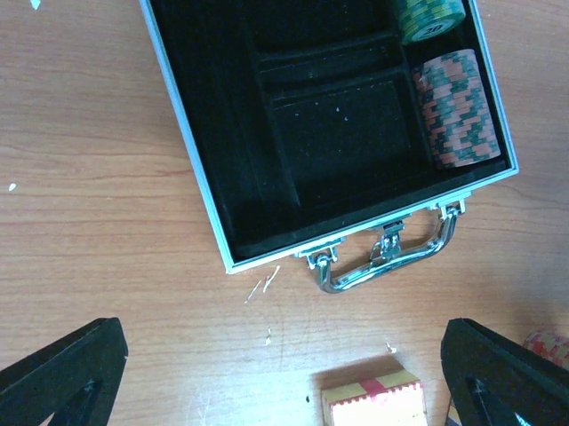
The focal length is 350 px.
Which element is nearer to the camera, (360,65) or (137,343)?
(137,343)

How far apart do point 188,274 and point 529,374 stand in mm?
184

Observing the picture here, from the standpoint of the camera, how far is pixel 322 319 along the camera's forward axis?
0.767 feet

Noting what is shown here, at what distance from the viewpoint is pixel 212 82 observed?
198mm

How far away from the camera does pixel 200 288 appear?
0.217 m

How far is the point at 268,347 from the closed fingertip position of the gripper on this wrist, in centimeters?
14.1

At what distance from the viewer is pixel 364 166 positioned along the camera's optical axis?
0.234 metres

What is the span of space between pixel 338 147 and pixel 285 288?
0.100m

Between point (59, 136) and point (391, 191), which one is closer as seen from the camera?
point (59, 136)

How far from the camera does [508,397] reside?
0.068 m

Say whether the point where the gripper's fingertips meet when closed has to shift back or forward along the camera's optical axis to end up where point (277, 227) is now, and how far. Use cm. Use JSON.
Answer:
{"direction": "forward", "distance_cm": 10.9}

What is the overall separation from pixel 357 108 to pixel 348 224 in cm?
8.4

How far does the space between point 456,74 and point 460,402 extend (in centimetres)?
19.2

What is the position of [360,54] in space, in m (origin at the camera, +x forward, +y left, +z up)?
(0.231, -0.053, 0.108)

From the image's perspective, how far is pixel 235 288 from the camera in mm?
221

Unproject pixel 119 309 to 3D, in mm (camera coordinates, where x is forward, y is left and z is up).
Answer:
(206, 96, -56)

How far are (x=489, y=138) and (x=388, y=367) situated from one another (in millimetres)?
167

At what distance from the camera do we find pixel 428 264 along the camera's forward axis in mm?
253

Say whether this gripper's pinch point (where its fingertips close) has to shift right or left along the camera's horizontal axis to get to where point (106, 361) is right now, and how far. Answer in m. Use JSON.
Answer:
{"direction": "left", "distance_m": 0.044}

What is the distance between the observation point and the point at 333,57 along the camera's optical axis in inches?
8.99

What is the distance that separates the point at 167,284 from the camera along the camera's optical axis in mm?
212

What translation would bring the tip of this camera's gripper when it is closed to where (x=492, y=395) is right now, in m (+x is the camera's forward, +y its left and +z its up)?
(-0.017, -0.047, -0.007)

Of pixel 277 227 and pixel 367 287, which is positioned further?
pixel 367 287

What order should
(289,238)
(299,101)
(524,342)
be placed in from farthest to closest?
1. (524,342)
2. (299,101)
3. (289,238)

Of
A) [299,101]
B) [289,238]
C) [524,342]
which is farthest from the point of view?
[524,342]

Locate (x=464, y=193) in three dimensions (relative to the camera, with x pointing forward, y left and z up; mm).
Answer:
(222, -118, 14)

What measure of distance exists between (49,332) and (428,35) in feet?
0.983
